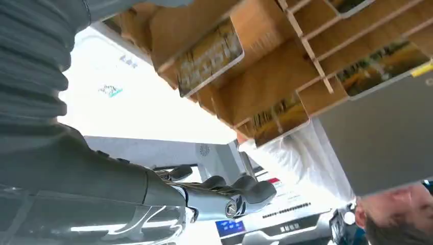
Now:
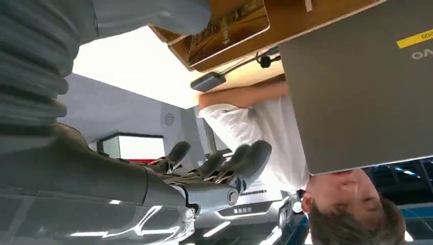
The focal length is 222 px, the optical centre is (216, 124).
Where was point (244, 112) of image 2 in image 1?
[280, 140]
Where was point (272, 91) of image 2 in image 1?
hidden
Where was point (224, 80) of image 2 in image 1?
hidden
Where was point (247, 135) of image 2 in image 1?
[288, 159]
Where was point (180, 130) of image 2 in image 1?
[217, 160]
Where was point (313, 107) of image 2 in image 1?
[347, 138]
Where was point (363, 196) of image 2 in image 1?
[420, 203]
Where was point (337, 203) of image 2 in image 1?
[393, 214]
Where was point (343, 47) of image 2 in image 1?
hidden
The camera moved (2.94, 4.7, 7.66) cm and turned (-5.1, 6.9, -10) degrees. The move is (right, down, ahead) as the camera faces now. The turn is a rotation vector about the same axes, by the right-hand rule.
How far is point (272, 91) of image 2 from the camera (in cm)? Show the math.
Match in image 1: hidden, so can't triangulate
Depth ≈ 65.4 cm
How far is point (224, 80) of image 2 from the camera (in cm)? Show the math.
Match in image 1: hidden, so can't triangulate
Depth ≈ 54.9 cm
